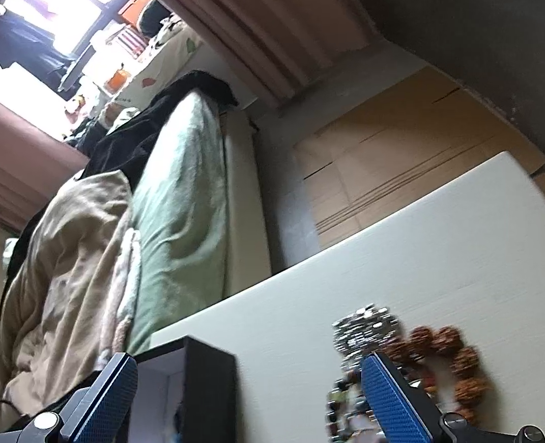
How far is the point at x=454, y=195 located from the point at x=1, y=341? I need it in centimetres. Use a full sentence.
Measured point to point, the point at x=454, y=195 and the point at x=1, y=341 are 113.3 cm apart.
Determine whether the point at x=495, y=368 is positioned farther from the camera than the point at x=29, y=216.
No
What's the depth of the point at x=1, y=341 in this frame? I need it in centimetres. Use a full sentence.
The depth at the point at x=1, y=341 is 64.8 cm.
Compare the depth of the point at x=116, y=237 and the point at x=89, y=438; which is closer to the camera? Use a full sentence.
For the point at x=116, y=237 versus the point at x=89, y=438, closer to the camera is the point at x=89, y=438.
Along the camera's depth axis, how much farther is the point at x=47, y=275 than the point at x=454, y=195? I need it in centimetres. Use a full sentence.
In this image, the point at x=47, y=275 is behind the point at x=454, y=195 by roughly 38.4 cm.
Distance, the point at x=495, y=368 to the point at x=89, y=438? I need it in centimetres. Use a full sentence.
Going straight from the point at x=495, y=368 to the point at x=89, y=438 covers 20.0 cm.
